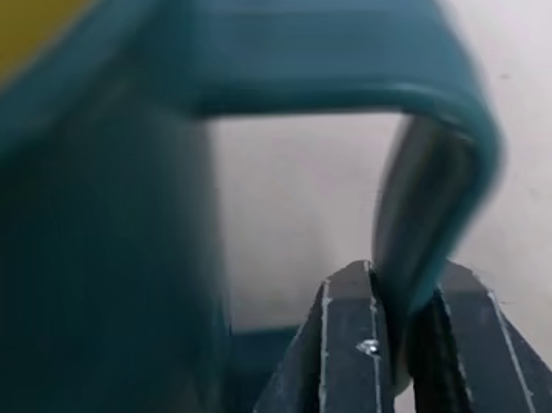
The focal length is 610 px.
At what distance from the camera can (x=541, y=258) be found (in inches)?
5.07

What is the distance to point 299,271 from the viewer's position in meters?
0.12

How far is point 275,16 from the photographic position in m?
0.06

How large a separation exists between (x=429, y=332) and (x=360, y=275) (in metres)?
0.01

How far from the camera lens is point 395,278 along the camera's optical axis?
2.93 inches

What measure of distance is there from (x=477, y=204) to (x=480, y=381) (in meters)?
0.02

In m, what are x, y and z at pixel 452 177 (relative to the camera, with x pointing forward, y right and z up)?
(0.063, 0.019, 0.003)

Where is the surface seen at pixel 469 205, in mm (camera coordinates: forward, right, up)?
(64, 21, 0)

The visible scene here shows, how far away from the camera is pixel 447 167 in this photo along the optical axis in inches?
2.47

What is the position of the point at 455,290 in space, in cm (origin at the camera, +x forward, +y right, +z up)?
(7.2, 2.2, -1.0)

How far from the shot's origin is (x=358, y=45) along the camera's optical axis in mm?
58

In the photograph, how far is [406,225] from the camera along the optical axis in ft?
0.23

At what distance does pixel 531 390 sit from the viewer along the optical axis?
0.205ft

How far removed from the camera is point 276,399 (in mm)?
66
